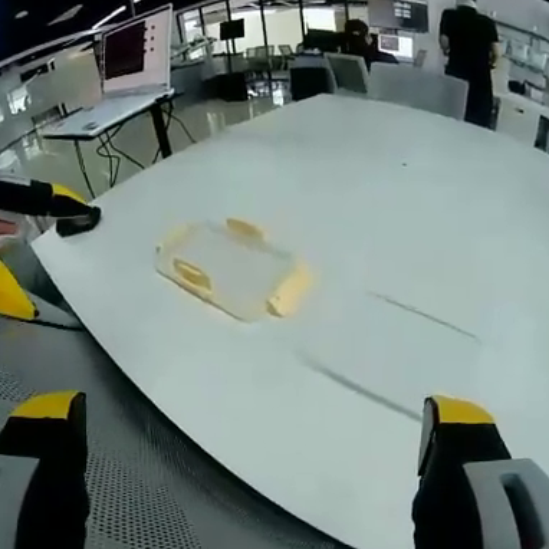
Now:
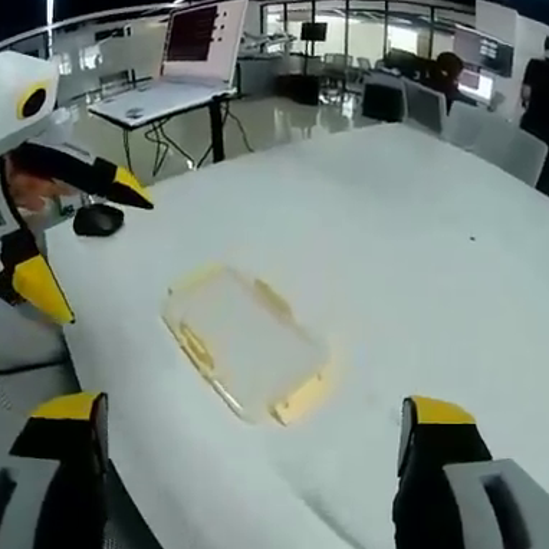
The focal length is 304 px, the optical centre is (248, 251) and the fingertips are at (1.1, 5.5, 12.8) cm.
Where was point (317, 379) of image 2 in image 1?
[298, 276]
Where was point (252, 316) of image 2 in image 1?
[232, 249]
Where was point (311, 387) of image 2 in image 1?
[295, 282]
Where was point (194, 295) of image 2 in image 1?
[181, 245]
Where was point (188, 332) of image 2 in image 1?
[183, 265]
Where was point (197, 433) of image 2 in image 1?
[208, 342]
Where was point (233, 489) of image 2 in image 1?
[252, 378]
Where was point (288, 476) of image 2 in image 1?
[294, 353]
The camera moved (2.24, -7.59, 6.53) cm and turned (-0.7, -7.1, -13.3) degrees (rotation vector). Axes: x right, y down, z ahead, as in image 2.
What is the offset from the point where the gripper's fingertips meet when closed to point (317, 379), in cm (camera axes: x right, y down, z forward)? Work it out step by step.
Same point in image 1: (298, 276)
Lens distortion: too large to triangulate
Estimated depth ≈ 25.2 cm
Right of the camera ≈ 6.2 cm
Down from the camera ≈ 11.6 cm
From the fingertips = (right, down, depth) − fingertips = (6.2, 11.6, 25.2) − (1.1, 5.5, 12.8) = (5.1, 6.1, 12.4) cm
Would the fingertips close on that exact spot? no
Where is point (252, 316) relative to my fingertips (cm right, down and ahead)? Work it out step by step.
Same point in image 1: (232, 249)
Lens distortion: small
With the camera's turn undone = (232, 249) rotated by (0.7, 7.1, 13.3) degrees = (271, 246)
Shift in y = 246 − 316 = -70 px
Pixels from centre = 246 − 251 = -5 px
Depth = (focal length × move down − pixels from centre × move ahead) / shift = (304 × (-7.59) − (-5) × 6.53) / (-70) = (-2307.36 − (-32.65)) / (-70) = -2274.71 / (-70) = 32.5 cm
Right of the camera ≈ 0.4 cm
Down from the camera ≈ 7.2 cm
From the fingertips = (right, down, depth) − fingertips = (0.4, 7.2, 32.5) − (1.1, 5.5, 12.8) = (-0.7, 1.7, 19.7) cm
Would the fingertips close on that exact spot? no
